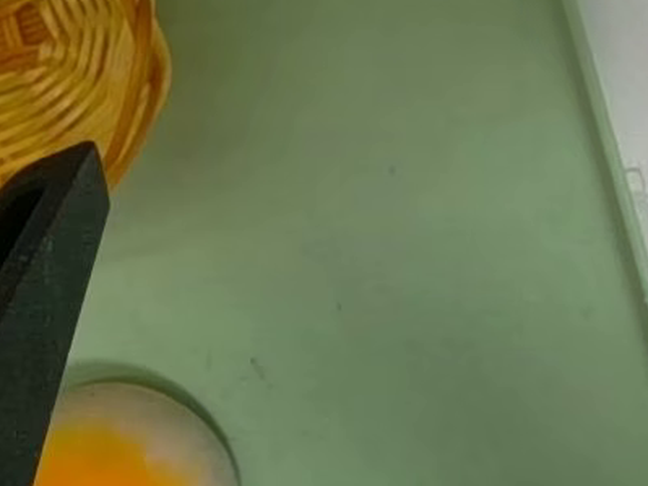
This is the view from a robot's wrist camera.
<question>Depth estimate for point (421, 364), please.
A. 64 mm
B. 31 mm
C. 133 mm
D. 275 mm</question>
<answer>D.</answer>
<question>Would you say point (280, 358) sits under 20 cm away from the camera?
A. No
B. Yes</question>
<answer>A.</answer>
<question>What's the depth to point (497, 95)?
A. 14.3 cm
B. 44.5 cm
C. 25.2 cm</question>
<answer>C.</answer>
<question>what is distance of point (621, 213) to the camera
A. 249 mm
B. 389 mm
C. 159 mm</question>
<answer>A.</answer>
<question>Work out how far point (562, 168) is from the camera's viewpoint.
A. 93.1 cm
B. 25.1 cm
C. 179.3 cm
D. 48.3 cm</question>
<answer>B.</answer>
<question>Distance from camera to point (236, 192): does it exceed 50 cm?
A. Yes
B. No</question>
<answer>B.</answer>
